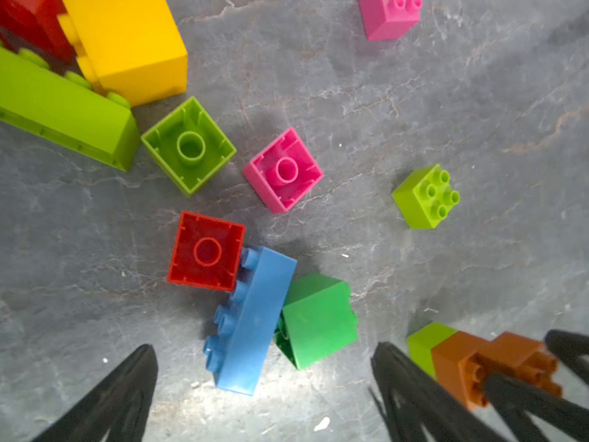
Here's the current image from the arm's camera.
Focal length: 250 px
(1) Going sideways, which direction moves the gripper toward the pink brick at (389, 17): right or left?
Solution: Right.
(2) Assuming the gripper stays put, which way should the green brick at (188, 144) be moved to align with it? Answer left or right.
Solution: Right.
(3) Find the lime brick at (433, 333) in the image. Is the blue oblong lego brick at (247, 321) to the right or left of it?
Solution: Left.
(4) Ignoring left and right, is the lime brick at (433, 333) up or down from the green brick at (188, 144) in the picture?
Solution: Down.
(5) From the camera's point of view, does the lime brick at (433, 333) need to move closer or farther to get to the blue oblong lego brick at (247, 321)?
Solution: Closer.
(6) Quick one: in the image, is the lime brick at (433, 333) down or up from the pink brick at (389, 17)?
Solution: Down.
(7) On screen, is the green brick at (188, 144) positioned down or up compared with the blue oblong lego brick at (247, 321)?
Solution: Up.
